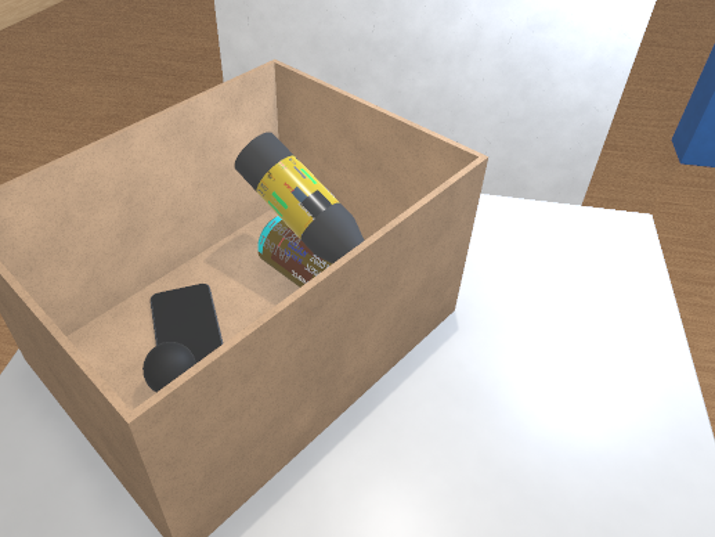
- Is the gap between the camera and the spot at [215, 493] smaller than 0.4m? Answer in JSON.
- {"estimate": false}
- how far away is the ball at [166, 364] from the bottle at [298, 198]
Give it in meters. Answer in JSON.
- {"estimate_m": 0.219}
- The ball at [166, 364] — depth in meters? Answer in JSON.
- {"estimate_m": 0.599}
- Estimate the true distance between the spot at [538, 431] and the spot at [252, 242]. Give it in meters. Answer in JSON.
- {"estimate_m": 0.410}
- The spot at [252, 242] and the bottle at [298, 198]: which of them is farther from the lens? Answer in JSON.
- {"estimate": "spot at [252, 242]"}
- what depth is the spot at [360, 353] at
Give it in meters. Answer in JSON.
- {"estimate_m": 0.600}
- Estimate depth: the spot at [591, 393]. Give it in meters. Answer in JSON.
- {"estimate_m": 0.679}
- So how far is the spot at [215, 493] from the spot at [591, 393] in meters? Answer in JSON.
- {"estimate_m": 0.400}
